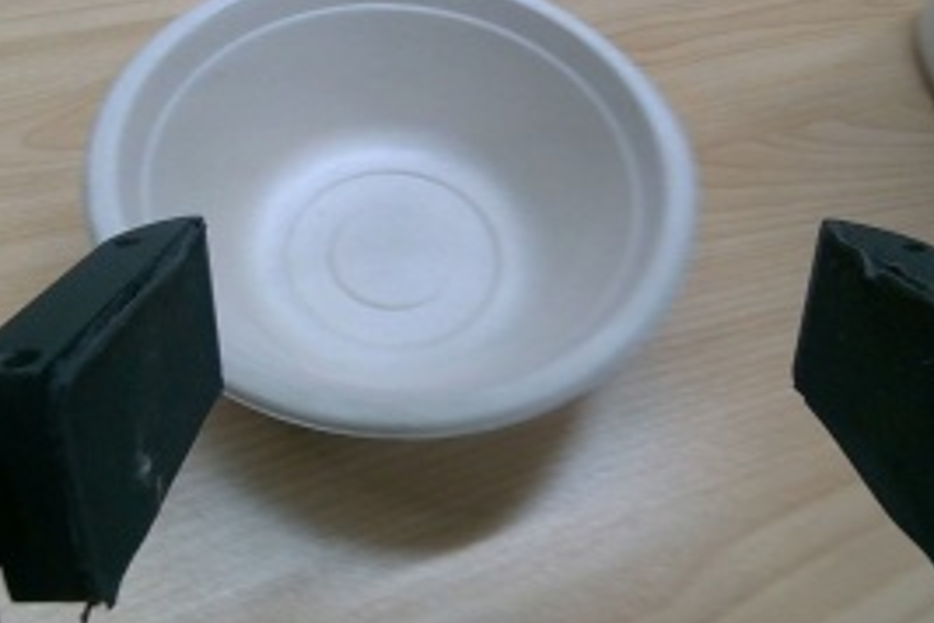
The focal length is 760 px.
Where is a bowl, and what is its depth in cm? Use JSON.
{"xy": [418, 145], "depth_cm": 22.8}
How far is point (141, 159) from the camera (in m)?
0.169
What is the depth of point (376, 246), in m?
0.207
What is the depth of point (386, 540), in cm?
16.6
